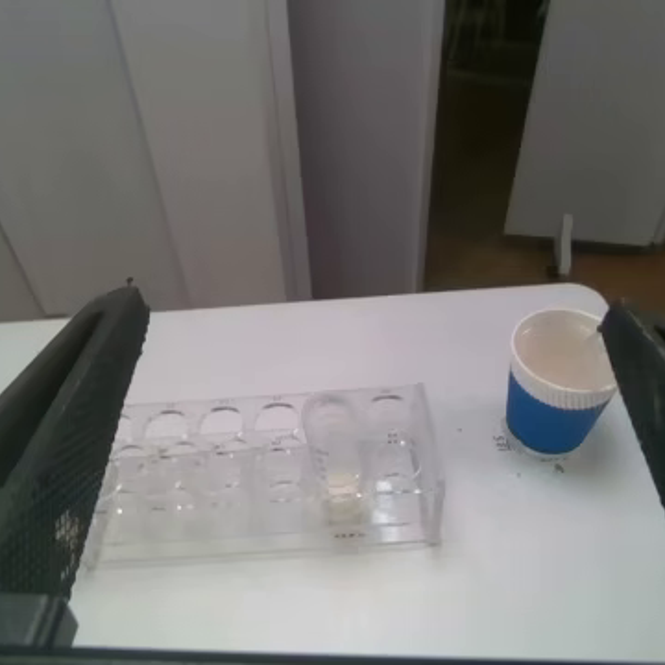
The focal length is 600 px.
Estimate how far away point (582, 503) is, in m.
0.41
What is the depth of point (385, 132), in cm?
114.8
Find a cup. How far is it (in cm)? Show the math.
Location: (560, 368)
Endpoints: (561, 309), (561, 455)
Apparent size = 455 - 309 = 146 px
True size ≈ 10.4 cm
Depth = focal length · true size / apparent size = 600 · 10.4 / 146 = 42.7 cm
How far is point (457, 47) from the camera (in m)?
2.56
